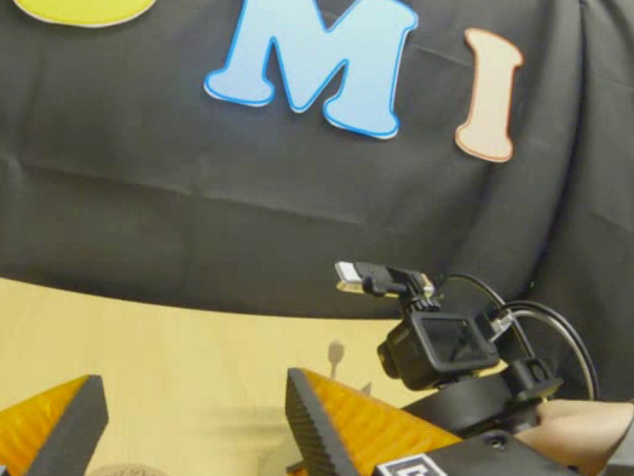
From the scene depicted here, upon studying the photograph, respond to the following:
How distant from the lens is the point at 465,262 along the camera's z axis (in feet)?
3.329

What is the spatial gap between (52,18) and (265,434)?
895mm

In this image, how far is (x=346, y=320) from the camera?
0.897m

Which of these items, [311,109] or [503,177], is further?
[503,177]

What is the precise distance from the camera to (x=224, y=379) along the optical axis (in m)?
0.545

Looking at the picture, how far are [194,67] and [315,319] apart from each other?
0.650 meters

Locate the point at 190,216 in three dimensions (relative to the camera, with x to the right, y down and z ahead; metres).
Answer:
(-0.246, -0.047, 0.727)

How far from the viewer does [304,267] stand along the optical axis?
2.783 feet

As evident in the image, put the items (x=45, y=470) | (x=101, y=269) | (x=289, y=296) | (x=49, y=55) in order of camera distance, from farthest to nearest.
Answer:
(x=289, y=296) → (x=101, y=269) → (x=49, y=55) → (x=45, y=470)

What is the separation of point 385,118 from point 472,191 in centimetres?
33.0

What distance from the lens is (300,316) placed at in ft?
2.937

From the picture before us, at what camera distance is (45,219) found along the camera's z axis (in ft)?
2.001

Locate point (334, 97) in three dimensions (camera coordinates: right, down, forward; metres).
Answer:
(0.049, -0.321, 0.752)

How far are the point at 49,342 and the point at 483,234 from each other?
102.2cm

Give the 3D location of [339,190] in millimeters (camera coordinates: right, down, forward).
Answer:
(49, -111, 815)

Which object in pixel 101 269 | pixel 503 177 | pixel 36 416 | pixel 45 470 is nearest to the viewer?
pixel 45 470

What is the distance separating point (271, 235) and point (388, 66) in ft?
1.613

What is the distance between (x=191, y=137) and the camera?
68.0 centimetres

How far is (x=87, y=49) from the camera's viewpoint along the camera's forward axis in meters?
0.549

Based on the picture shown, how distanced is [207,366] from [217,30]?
0.691 m

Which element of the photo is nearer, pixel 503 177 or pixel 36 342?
pixel 36 342

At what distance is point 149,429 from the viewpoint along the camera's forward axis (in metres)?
0.384
